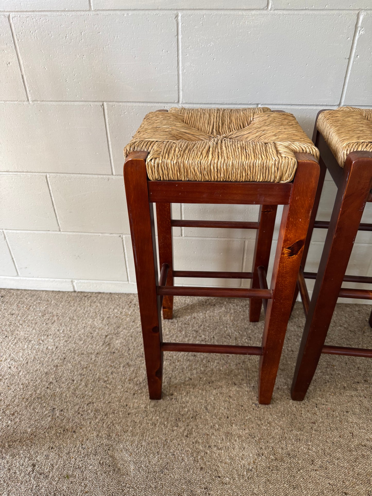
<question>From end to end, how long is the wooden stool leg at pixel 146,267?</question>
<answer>53.8 cm.</answer>
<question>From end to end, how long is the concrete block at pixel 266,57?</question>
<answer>43.6 cm.</answer>
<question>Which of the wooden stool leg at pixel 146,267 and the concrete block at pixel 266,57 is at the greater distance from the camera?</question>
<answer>The concrete block.</answer>
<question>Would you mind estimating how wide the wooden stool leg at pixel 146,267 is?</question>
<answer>4.4 cm.</answer>
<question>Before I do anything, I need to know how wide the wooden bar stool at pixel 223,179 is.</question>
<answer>38.2 cm.</answer>
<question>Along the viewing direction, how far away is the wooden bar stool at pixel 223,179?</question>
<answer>89.9 cm.</answer>
